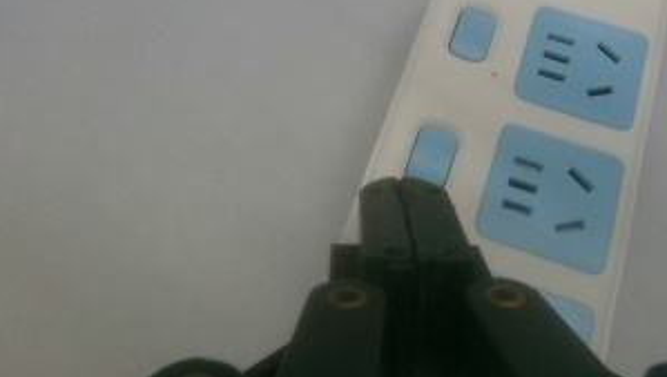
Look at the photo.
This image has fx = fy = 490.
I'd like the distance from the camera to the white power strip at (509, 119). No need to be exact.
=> 13 cm
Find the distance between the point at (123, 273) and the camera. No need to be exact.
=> 15 cm
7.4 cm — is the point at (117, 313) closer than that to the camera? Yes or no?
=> No
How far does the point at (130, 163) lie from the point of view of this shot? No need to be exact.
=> 17 cm
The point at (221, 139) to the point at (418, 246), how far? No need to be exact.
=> 10 cm
